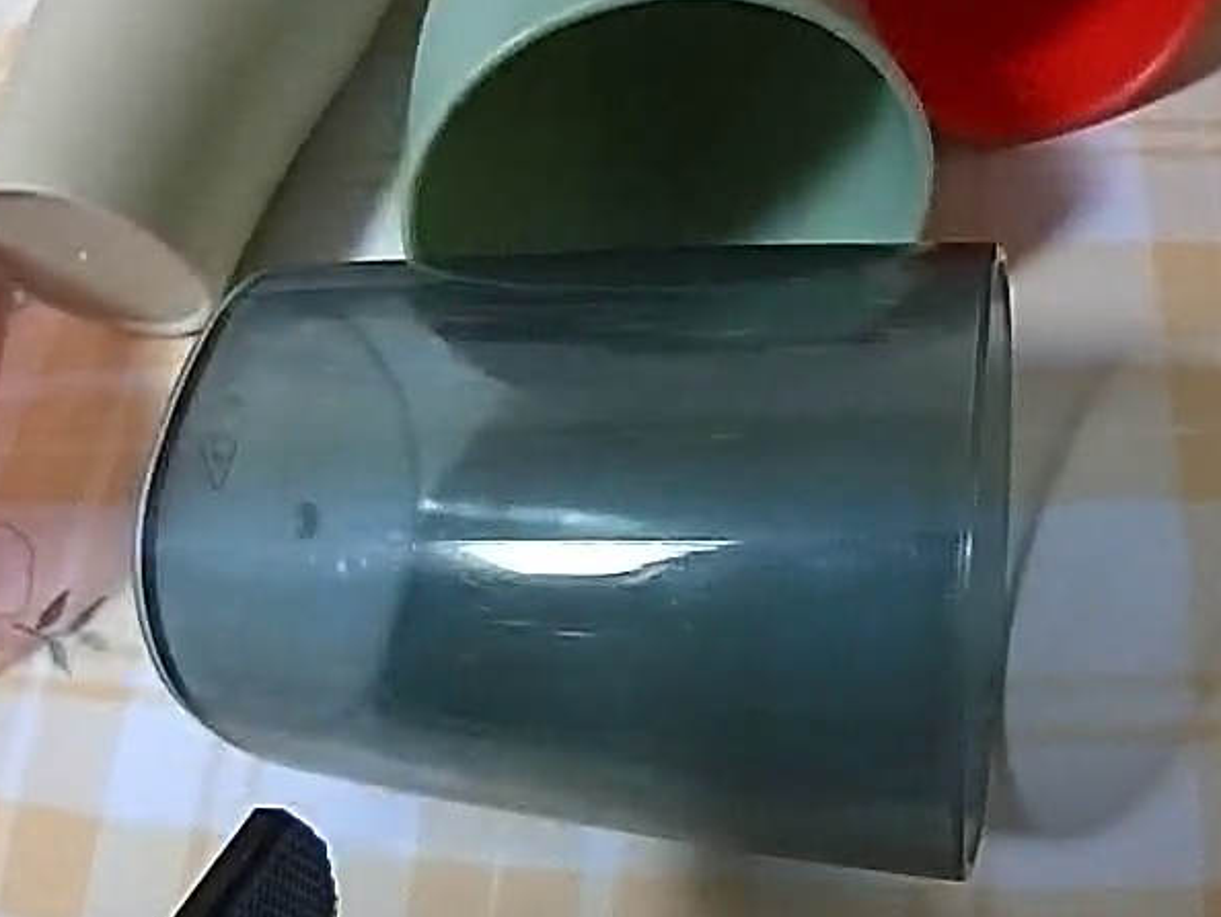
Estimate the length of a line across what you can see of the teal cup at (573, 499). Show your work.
Physical span ≈ 6.0 cm
Edge pixels: (568, 819), (577, 258)
Span in pixels = √((577 - 568)² + (819 - 258)²) = 561 px
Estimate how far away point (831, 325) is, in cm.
12.1
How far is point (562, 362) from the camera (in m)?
0.124
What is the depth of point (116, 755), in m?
0.183
